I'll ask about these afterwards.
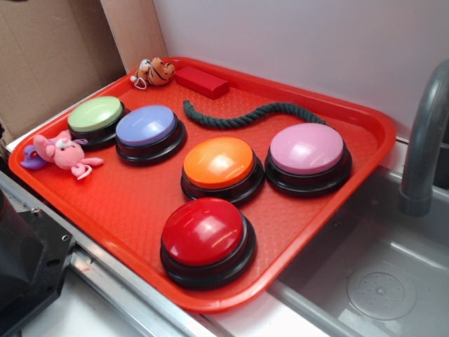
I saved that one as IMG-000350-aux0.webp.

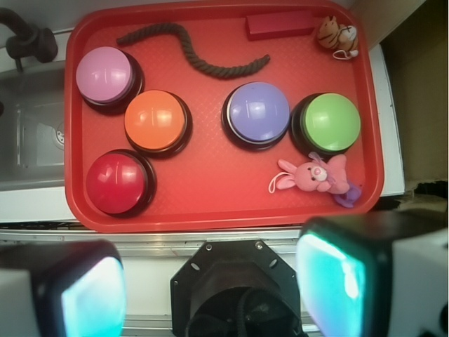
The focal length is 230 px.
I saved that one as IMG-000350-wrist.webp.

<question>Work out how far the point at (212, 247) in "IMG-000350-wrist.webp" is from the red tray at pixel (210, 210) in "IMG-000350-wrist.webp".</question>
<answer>46 millimetres</answer>
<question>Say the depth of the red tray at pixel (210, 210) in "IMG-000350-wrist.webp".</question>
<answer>292 millimetres</answer>
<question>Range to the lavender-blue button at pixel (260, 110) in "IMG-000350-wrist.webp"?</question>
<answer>272 millimetres</answer>
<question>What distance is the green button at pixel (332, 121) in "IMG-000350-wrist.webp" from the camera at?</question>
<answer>268 millimetres</answer>
